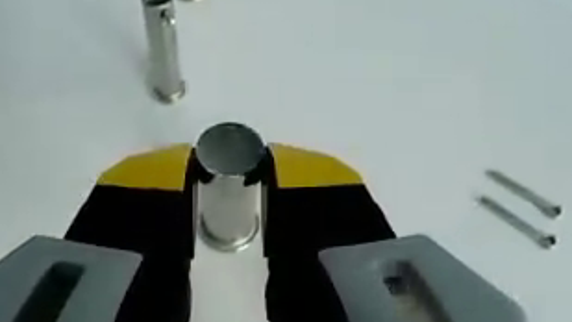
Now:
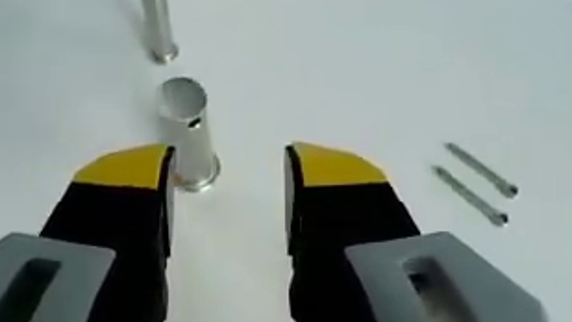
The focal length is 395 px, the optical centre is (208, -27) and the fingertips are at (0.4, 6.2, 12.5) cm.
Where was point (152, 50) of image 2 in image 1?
[156, 88]
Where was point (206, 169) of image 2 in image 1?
[246, 227]
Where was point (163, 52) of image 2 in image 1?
[170, 90]
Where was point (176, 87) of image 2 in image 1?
[221, 137]
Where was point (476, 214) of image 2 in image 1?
[523, 239]
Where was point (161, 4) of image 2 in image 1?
[170, 35]
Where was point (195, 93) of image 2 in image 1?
[248, 142]
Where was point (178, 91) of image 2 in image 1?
[225, 141]
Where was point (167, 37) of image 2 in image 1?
[175, 73]
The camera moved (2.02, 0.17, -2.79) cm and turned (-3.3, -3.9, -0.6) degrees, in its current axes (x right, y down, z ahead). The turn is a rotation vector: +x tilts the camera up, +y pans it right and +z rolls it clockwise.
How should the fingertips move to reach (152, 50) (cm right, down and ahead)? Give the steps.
Same point in image 1: (156, 88)
Lens distortion: small
Without the rotation = (156, 88) rotated by (3.3, 3.9, 0.6) degrees = (183, 63)
Parallax in x = 183 - 152 = 31 px
Pixels from centre = 183 - 208 = -25 px
Depth = (focal length * move right - pixels from centre * move ahead) / parallax = (395 * 2.02 - (-25) * (-2.79)) / 31 = (797.9 - 69.75) / 31 = 728.15 / 31 = 23.5 cm
Right of the camera = (x - centre x) * depth / focal length = (152 - 208) * 23.5 / 395 = -3.3 cm
Down from the camera = (y - centre y) * depth / focal length = (50 - (-27)) * 23.5 / 395 = 4.6 cm
Offset = (right, down, depth) - fingertips = (-3.3, 4.6, 23.5) - (0.4, 6.2, 12.5) = (-3.7, -1.6, 11.0) cm
Between the fingers? no
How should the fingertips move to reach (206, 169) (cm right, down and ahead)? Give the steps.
Same point in image 1: (246, 227)
Lens distortion: significant, but it mostly cancels in the depth
Without the rotation = (246, 227) rotated by (3.3, 3.9, 0.6) degrees = (269, 198)
Parallax in x = 269 - 206 = 63 px
Pixels from centre = 269 - 208 = 61 px
Depth = (focal length * move right - pixels from centre * move ahead) / parallax = (395 * 2.02 - 61 * (-2.79)) / 63 = (797.9 - (-170.19)) / 63 = 968.09 / 63 = 15.4 cm
Right of the camera: about -0.1 cm
Down from the camera: about 8.4 cm
Offset = (right, down, depth) - fingertips = (-0.1, 8.4, 15.4) - (0.4, 6.2, 12.5) = (-0.5, 2.2, 2.9) cm
Between the fingers? no
